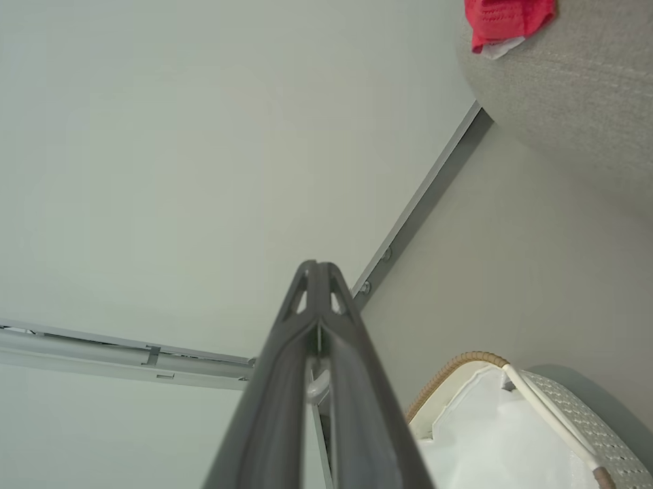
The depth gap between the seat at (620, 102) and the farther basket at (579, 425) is 13.5 centimetres.
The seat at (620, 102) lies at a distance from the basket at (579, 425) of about 28.8 centimetres.
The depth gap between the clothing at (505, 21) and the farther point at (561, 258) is 27.8 centimetres.
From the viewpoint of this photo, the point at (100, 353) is 71.8 centimetres away.
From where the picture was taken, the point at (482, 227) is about 62.6 centimetres away.
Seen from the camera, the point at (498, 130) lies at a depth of 65.4 centimetres.
